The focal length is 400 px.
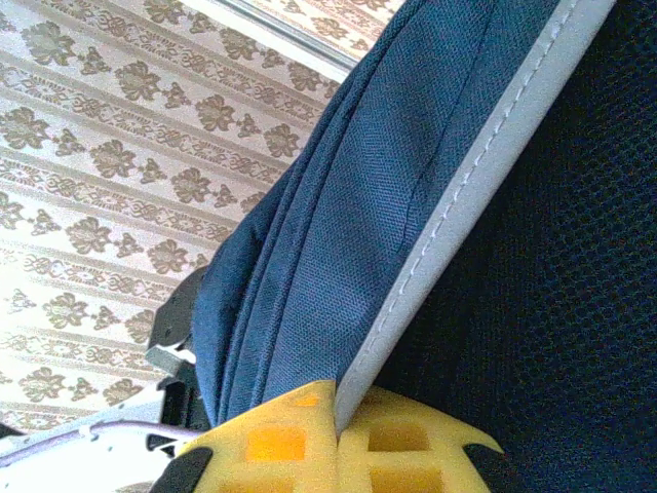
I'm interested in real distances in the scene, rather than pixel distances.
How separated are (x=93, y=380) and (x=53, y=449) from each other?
0.496 m

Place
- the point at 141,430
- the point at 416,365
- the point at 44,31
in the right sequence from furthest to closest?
the point at 44,31
the point at 141,430
the point at 416,365

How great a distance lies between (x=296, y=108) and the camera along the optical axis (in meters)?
0.795

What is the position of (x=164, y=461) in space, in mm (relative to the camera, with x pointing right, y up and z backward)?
(-122, -157, -289)

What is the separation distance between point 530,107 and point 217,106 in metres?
0.760

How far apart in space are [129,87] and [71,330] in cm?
44.2

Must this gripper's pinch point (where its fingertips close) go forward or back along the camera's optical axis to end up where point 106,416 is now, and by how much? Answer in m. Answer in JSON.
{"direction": "forward", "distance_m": 0.226}

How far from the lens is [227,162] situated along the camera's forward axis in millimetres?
765

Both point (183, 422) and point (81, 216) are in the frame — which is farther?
point (81, 216)

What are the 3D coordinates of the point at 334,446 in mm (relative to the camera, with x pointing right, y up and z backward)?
(0, -32, -64)

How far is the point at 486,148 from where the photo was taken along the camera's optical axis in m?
0.064

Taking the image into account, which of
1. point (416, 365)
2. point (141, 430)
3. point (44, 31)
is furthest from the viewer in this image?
point (44, 31)

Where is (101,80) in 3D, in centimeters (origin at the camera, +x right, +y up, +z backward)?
(-38.8, 27.9, -66.7)

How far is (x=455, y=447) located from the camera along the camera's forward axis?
0.062 metres

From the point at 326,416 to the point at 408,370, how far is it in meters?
0.027

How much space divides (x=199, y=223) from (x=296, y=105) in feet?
0.981

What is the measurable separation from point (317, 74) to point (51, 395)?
78.6 cm

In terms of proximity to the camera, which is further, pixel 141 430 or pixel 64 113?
pixel 64 113

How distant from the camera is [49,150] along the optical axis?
65.8cm

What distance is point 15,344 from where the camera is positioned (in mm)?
688

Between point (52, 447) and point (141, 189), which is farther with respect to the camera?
point (141, 189)

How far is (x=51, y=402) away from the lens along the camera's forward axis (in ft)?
2.373

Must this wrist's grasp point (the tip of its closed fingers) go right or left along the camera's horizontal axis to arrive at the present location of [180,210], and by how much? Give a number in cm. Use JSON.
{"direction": "left", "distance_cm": 28.5}

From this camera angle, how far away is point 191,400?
0.297 meters

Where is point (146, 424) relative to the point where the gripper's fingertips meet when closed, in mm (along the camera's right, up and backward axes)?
(-136, -94, -196)

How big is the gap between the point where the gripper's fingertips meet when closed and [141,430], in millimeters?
260

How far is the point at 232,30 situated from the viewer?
0.727 meters
